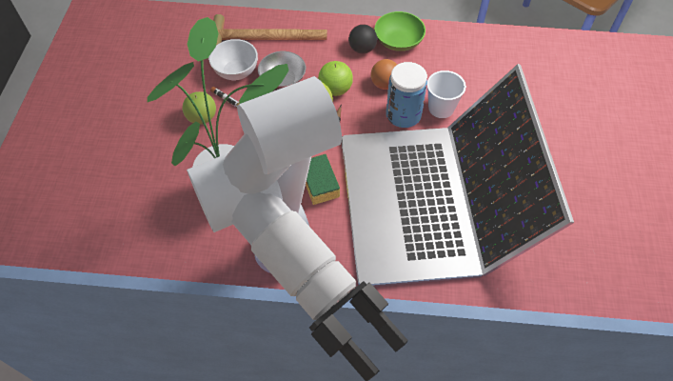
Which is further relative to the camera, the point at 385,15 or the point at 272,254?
the point at 385,15

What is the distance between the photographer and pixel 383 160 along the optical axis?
4.117 feet

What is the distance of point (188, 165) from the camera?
1.265 meters

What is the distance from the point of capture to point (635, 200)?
3.986 ft

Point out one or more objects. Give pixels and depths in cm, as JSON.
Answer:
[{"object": "ball", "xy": [363, 38], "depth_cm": 137.9}, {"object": "jar", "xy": [405, 94], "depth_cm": 122.1}, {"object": "bowl", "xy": [400, 30], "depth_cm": 146.8}]

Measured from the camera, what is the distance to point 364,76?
4.576 feet

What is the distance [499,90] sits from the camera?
3.871 feet

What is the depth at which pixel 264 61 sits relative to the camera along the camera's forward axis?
1.380m

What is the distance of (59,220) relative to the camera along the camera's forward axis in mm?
1197

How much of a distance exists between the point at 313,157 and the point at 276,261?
563mm

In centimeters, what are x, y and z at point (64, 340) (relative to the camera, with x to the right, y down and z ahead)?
(-53.0, 29.2, 119.7)

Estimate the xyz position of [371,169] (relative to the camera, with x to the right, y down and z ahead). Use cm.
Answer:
(7.2, -4.4, 124.4)

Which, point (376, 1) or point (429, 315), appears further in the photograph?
point (376, 1)

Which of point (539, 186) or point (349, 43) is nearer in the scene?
point (539, 186)

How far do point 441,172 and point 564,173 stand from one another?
0.259 m

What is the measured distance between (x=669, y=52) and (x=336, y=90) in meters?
0.807

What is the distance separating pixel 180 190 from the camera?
123.2 centimetres

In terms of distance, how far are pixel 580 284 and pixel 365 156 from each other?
482 millimetres
